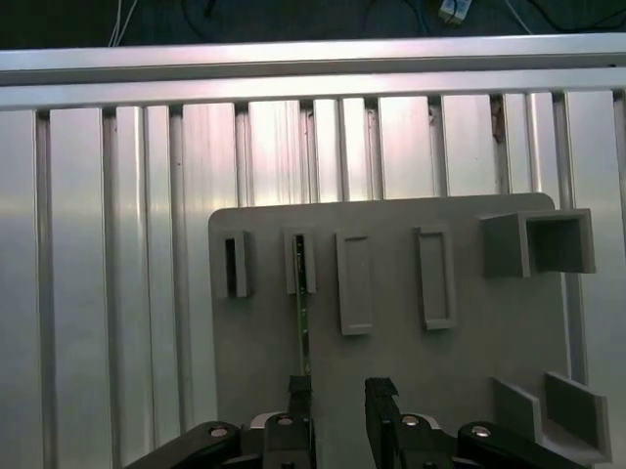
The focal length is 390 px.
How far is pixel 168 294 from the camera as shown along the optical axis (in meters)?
0.229

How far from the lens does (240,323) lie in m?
0.222

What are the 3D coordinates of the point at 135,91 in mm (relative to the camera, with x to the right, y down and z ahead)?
(-107, -90, 233)

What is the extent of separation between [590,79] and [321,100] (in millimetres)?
171

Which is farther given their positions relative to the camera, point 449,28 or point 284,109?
point 449,28

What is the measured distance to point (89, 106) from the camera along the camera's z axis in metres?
0.234

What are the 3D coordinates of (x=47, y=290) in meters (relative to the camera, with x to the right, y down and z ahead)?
(-0.158, 0.030, 0.229)

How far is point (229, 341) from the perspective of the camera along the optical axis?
0.727 ft

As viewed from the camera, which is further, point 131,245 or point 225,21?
point 225,21

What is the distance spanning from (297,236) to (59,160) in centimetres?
15.3

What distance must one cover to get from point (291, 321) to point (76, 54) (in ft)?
0.675

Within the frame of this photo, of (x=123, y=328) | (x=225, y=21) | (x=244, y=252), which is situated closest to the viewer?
(x=244, y=252)

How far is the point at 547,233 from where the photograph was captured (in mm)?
218

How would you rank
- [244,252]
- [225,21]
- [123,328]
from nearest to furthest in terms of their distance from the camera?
[244,252] < [123,328] < [225,21]

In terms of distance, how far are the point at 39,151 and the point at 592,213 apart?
0.342 metres

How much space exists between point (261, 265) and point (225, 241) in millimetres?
28

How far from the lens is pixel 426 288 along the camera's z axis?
21.8cm

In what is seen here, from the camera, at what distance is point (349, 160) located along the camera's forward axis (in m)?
0.236

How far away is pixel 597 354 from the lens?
9.24 inches

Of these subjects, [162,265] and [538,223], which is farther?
[162,265]

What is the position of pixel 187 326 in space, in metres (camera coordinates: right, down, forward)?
(-0.074, 0.052, 0.230)

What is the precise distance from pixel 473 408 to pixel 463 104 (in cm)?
18.4

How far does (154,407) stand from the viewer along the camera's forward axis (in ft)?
0.742
